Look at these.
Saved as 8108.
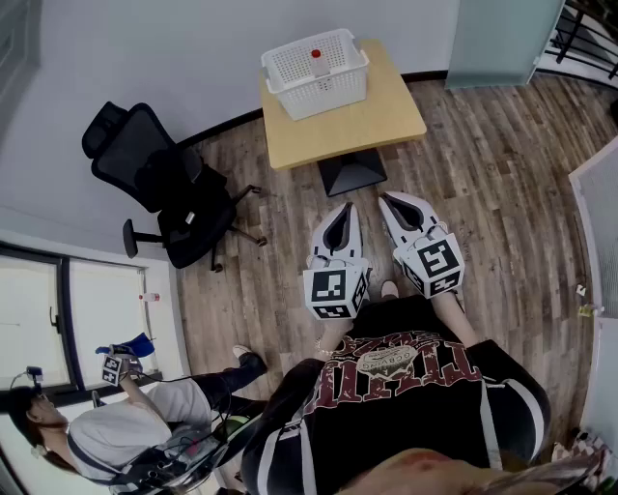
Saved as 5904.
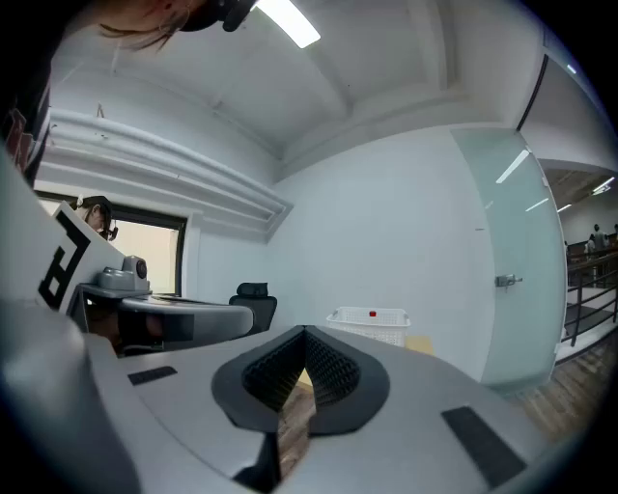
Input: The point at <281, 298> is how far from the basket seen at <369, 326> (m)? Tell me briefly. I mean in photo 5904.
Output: Looks like 1.42 metres.
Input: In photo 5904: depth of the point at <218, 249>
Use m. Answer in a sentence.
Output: I'd say 1.45 metres.
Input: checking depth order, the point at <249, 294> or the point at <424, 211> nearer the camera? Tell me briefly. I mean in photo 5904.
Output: The point at <424, 211>, it seems.
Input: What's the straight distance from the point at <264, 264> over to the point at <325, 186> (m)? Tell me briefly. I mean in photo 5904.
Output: Around 1.27 metres.
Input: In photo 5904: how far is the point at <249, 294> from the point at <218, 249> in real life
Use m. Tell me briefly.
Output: Straight line: 0.60 metres.
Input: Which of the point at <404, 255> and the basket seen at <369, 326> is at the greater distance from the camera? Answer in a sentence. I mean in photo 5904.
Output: It would be the point at <404, 255>.
